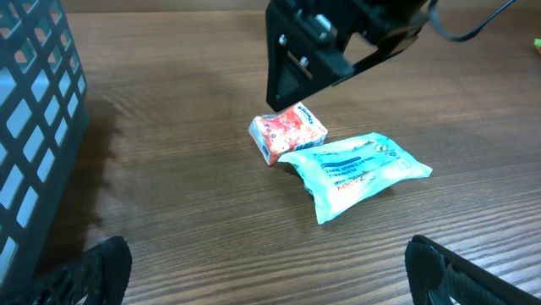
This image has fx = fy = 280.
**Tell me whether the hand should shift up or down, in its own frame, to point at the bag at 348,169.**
down

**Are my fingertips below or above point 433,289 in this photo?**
above

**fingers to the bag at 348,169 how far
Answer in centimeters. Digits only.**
18.4

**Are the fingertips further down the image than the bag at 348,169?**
yes

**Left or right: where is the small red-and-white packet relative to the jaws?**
right

